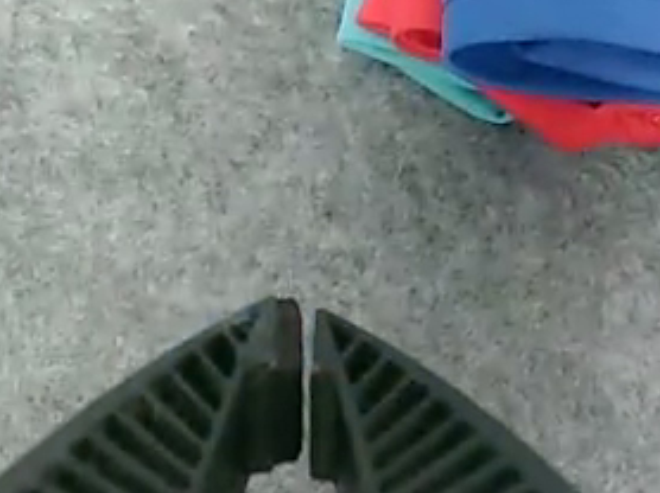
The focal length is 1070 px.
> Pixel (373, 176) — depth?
~24.8 cm
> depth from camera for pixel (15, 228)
~23.7 cm
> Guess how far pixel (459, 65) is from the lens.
~20.2 cm
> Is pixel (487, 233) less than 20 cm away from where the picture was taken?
no
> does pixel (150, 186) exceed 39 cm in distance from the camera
no
